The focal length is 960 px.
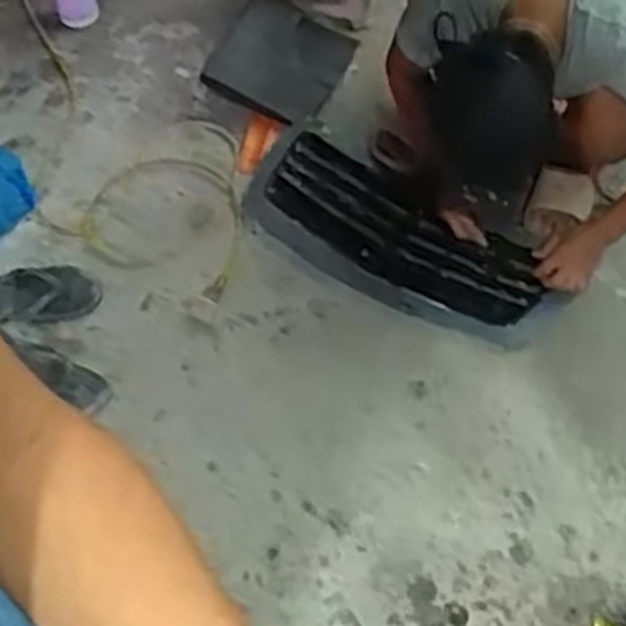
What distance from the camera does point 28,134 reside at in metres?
1.877

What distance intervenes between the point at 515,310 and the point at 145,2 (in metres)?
1.099

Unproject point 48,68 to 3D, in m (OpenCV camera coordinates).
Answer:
(-0.541, -0.503, 2.000)

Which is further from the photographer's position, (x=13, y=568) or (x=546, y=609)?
(x=546, y=609)

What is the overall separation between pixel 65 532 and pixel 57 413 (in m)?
0.051

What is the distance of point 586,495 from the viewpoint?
4.951 ft

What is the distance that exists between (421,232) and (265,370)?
374 mm

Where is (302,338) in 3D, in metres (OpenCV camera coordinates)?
(-0.016, 0.043, 1.670)

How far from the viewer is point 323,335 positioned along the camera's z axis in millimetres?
1675

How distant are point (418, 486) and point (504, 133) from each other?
0.566 meters

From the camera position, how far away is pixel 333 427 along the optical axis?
5.136 feet

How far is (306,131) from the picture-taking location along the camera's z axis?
187.0cm

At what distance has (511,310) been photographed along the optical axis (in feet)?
5.342

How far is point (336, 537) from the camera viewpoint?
1.477 metres

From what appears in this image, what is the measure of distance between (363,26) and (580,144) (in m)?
0.733

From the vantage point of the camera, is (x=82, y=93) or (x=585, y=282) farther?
(x=82, y=93)

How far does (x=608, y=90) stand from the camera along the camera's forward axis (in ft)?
4.488

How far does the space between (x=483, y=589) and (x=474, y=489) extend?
0.156 m

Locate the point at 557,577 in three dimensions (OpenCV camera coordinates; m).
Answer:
(0.364, 0.393, 1.432)

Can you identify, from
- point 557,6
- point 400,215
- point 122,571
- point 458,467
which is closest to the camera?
point 122,571

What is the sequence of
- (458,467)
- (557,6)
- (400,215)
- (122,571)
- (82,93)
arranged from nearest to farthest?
(122,571), (557,6), (458,467), (400,215), (82,93)

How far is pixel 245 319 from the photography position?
5.546 ft

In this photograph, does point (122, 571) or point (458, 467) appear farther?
point (458, 467)
